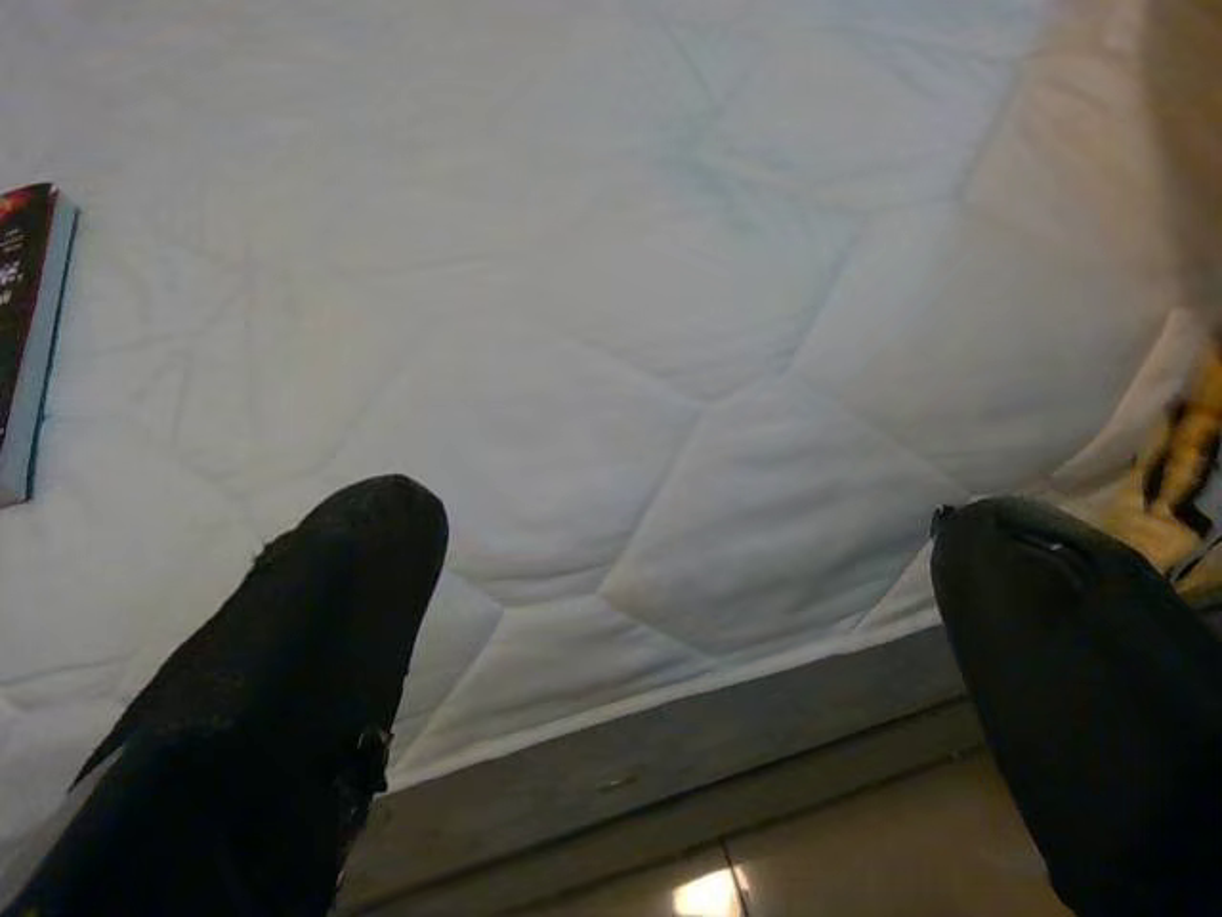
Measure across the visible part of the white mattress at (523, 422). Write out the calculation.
Real size ≈ 45.8 cm
Opposite edges: (48, 422), (1144, 422)
Size in pixels = 1144 - 48 = 1096 px
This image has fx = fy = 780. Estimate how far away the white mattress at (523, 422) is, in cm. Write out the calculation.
Depth = focal length * real size / size in pixels = 780 * 45.8 / 1096 = 32.6 cm
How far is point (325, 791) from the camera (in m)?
0.07
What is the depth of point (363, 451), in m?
0.31
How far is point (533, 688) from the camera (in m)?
0.30
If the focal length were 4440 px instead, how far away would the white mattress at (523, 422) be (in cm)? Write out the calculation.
Depth = focal length * real size / size in pixels = 4440 * 45.8 / 1096 = 185.5 cm
